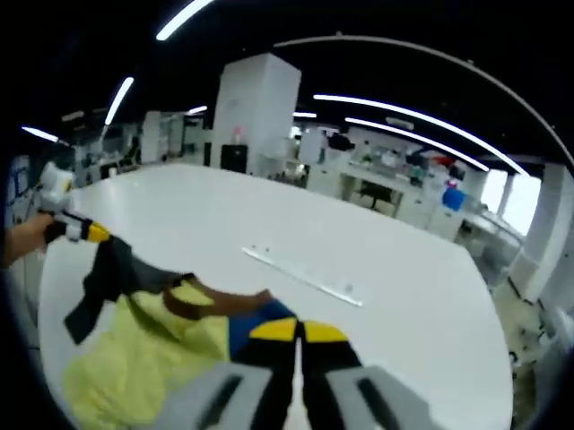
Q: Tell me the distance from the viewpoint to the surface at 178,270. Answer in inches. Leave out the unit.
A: 12.7
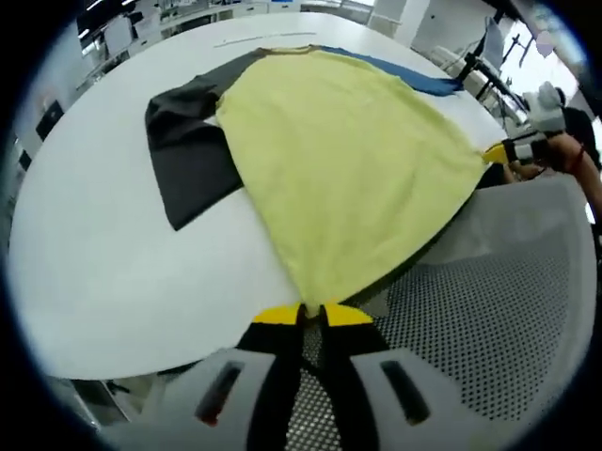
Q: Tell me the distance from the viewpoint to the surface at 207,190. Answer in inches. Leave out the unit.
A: 6.1
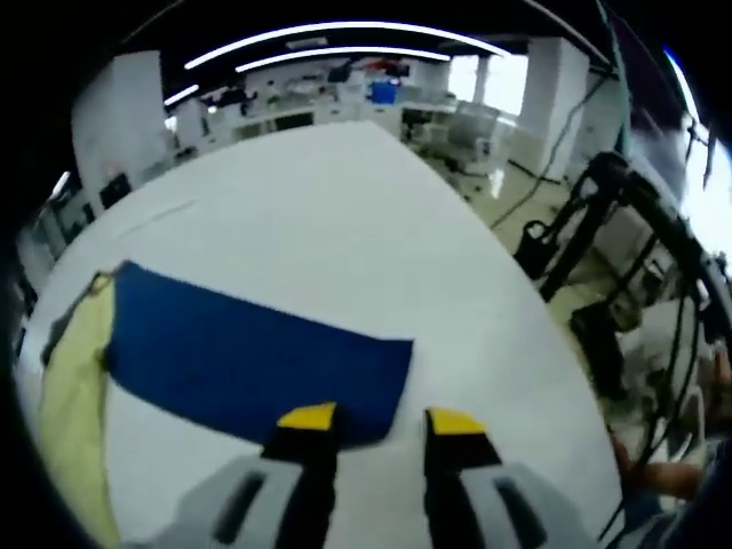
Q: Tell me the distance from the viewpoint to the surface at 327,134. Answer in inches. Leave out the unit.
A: 23.8
